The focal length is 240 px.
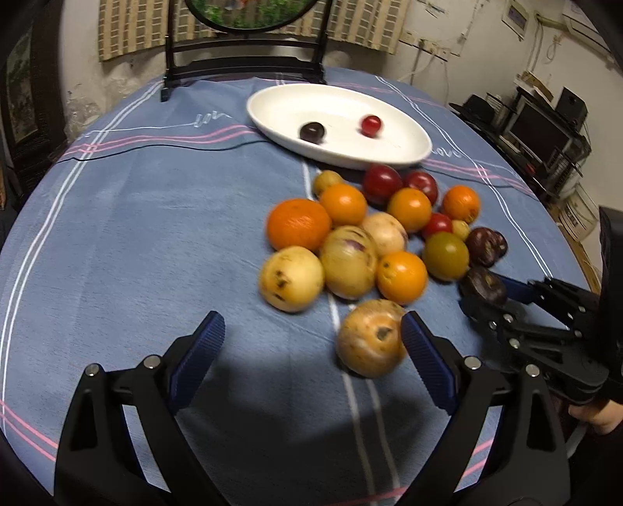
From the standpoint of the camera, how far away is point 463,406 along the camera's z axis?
0.047 metres

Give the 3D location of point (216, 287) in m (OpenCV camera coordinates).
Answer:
(-0.062, 0.026, 0.146)

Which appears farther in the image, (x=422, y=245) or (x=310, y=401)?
(x=422, y=245)

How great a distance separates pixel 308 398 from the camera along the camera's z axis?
11.3 centimetres

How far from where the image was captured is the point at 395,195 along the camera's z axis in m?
0.191

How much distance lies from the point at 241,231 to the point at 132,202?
0.118 m

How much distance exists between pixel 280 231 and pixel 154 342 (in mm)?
108

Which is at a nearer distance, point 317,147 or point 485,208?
point 317,147

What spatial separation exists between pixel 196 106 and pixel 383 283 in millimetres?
372

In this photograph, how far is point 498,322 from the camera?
12.3 cm

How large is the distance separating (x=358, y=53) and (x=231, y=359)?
130.6cm

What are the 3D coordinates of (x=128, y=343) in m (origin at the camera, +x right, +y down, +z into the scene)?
(-0.115, 0.060, 0.109)

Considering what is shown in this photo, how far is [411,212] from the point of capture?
0.181 meters

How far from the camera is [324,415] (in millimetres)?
107

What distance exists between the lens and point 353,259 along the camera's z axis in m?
0.133

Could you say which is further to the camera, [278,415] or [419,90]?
[419,90]

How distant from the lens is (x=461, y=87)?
1.012m
